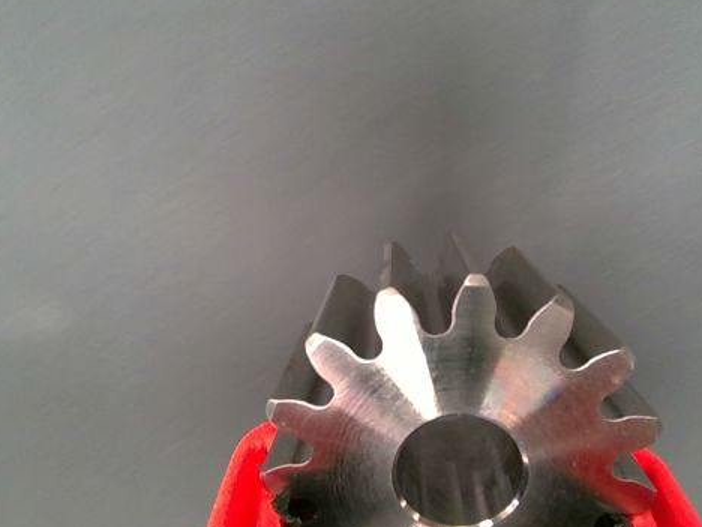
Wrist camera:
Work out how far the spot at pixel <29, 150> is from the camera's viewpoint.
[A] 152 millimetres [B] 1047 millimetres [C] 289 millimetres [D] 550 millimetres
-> [A] 152 millimetres
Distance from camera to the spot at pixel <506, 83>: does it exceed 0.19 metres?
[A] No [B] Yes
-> [A] No
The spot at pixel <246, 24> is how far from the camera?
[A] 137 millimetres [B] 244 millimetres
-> [A] 137 millimetres
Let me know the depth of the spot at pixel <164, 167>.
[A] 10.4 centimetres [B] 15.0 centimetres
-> [B] 15.0 centimetres
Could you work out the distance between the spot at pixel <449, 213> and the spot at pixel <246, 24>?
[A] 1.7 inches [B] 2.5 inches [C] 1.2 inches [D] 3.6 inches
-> [B] 2.5 inches
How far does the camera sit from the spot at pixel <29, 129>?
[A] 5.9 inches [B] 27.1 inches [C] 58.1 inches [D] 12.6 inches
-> [A] 5.9 inches
